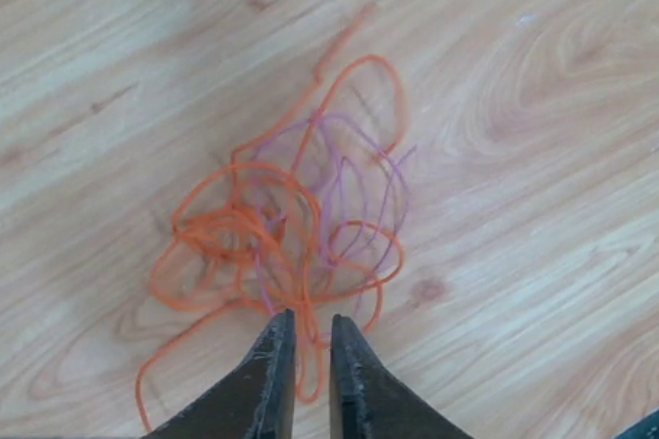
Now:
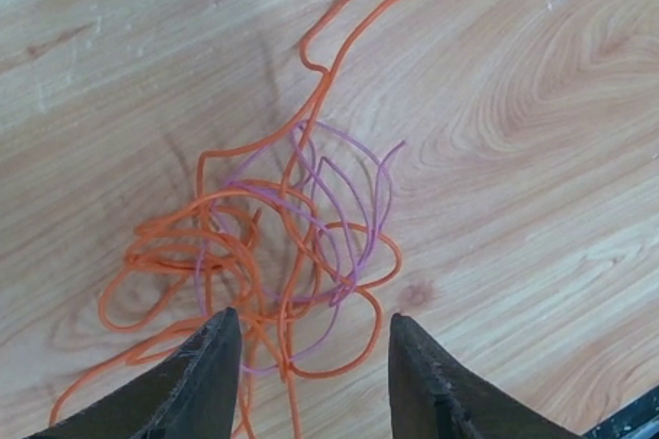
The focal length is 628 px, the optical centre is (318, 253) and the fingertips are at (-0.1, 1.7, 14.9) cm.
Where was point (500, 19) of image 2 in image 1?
[473, 44]
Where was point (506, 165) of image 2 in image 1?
[499, 168]
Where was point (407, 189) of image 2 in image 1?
[407, 193]
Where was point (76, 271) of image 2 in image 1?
[136, 273]
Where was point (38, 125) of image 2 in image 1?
[104, 160]
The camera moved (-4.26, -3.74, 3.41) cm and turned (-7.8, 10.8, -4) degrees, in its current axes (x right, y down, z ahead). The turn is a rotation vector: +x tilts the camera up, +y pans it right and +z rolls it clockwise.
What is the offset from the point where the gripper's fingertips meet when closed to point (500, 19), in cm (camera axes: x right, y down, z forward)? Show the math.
In image 1: (473, 44)
Lens distortion: small
With the camera's turn undone = (473, 44) rotated by (7.8, -10.8, 4) degrees = (374, -40)
Shift in x = 374 - 500 = -126 px
Pixels from centre = 374 - 318 = 56 px
Depth = (focal length · move right - pixels from centre · move ahead) / shift = (628 · (-4.26) - 56 · 3.41) / (-126) = (-2675.28 - 190.96) / (-126) = -2866.24 / (-126) = 22.7 cm
Right of the camera = (x - centre x) · depth / focal length = (500 - 318) · 22.7 / 628 = 6.6 cm
Down from the camera = (y - centre y) · depth / focal length = (19 - 253) · 22.7 / 628 = -8.5 cm
Offset = (right, down, depth) - fingertips = (6.6, -8.5, 22.7) - (-0.1, 1.7, 14.9) = (6.7, -10.2, 7.8) cm
If I closed now, would that point be between the fingertips? no
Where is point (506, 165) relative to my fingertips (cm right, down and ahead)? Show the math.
In image 1: (499, 168)
Lens distortion: small
With the camera's turn undone = (499, 168) rotated by (7.8, -10.8, 4) degrees = (387, 92)
Shift in x = 387 - 506 = -119 px
Pixels from centre = 387 - 318 = 69 px
Depth = (focal length · move right - pixels from centre · move ahead) / shift = (628 · (-4.26) - 69 · 3.41) / (-119) = (-2675.28 - 235.29) / (-119) = -2910.57 / (-119) = 24.5 cm
Right of the camera = (x - centre x) · depth / focal length = (506 - 318) · 24.5 / 628 = 7.3 cm
Down from the camera = (y - centre y) · depth / focal length = (165 - 253) · 24.5 / 628 = -3.4 cm
Offset = (right, down, depth) - fingertips = (7.3, -3.4, 24.5) - (-0.1, 1.7, 14.9) = (7.4, -5.1, 9.6) cm
If I closed now, would that point be between the fingertips? no
